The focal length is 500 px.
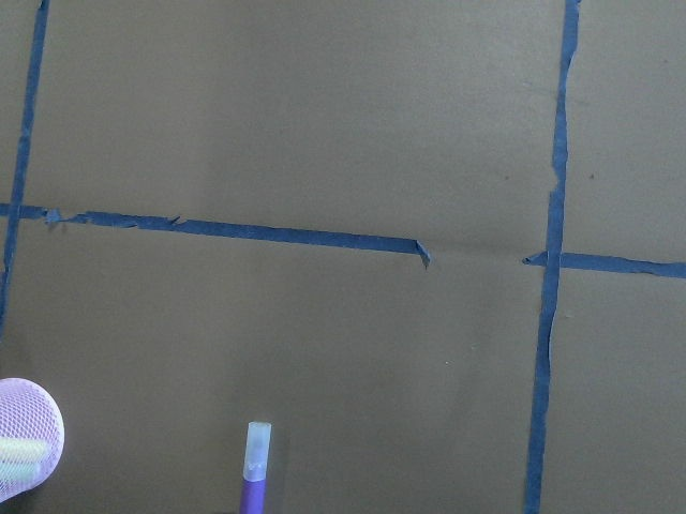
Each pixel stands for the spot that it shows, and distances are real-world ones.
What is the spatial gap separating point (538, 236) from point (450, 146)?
0.086 metres

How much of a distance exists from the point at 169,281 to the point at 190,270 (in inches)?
0.68

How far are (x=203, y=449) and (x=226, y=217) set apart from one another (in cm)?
16.6

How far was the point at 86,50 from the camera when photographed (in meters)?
0.385

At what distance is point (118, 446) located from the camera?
0.359m

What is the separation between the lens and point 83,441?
1.187ft

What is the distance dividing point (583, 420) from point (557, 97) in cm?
21.7

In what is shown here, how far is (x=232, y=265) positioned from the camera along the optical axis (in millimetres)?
359

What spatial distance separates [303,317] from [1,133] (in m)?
0.282

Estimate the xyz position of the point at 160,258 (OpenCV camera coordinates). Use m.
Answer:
(-0.136, 0.002, 0.366)

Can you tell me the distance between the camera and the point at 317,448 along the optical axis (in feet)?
1.121

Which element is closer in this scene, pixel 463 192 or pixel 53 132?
pixel 463 192

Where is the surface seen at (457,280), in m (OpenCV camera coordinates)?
(0.077, 0.017, 0.339)

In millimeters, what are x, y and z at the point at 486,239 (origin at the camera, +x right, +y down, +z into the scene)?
(97, -11, 338)

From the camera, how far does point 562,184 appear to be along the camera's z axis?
0.335 metres

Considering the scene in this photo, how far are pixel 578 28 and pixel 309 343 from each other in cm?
28.7

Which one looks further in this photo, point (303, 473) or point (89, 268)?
point (89, 268)

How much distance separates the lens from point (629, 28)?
337mm

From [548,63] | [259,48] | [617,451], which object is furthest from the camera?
[259,48]

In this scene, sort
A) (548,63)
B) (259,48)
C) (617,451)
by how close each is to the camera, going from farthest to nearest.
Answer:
(259,48), (548,63), (617,451)

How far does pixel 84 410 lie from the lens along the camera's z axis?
14.32 inches

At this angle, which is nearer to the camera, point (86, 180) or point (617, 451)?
point (617, 451)

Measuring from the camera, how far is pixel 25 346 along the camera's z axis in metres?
0.373
